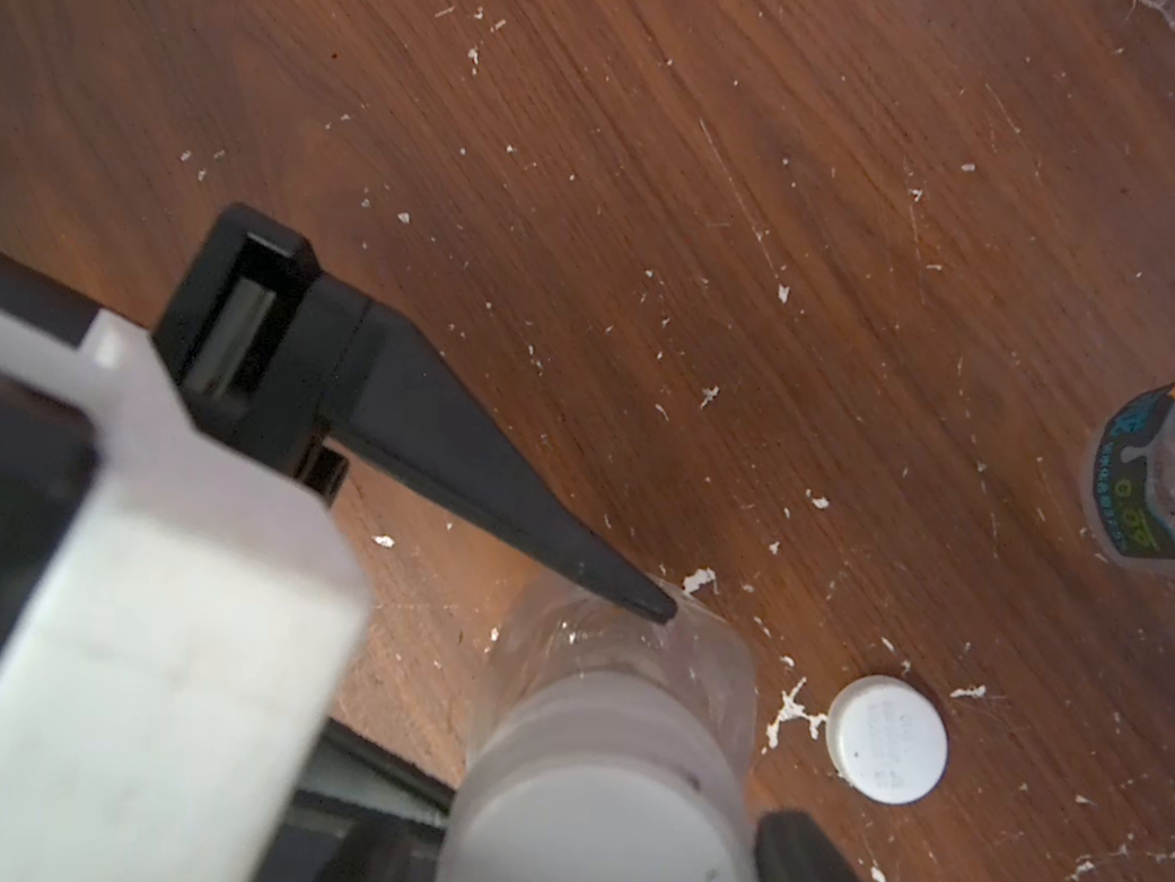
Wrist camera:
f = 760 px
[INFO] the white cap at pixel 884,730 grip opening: 4.3cm.
